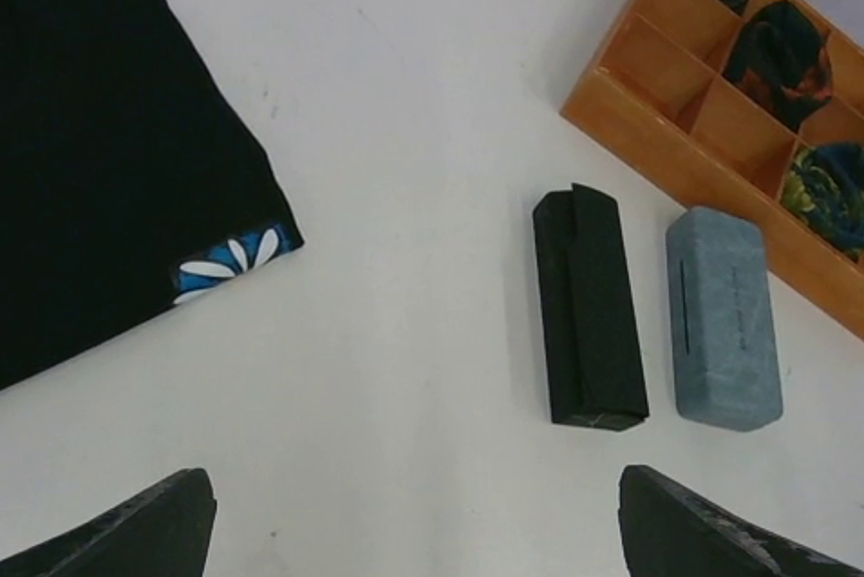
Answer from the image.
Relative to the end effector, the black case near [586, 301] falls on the right.
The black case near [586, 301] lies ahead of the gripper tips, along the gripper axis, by 24.6 cm.
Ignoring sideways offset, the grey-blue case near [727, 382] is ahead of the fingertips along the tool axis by 22.1 cm.
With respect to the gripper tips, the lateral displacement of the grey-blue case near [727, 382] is 20.7 cm to the right.
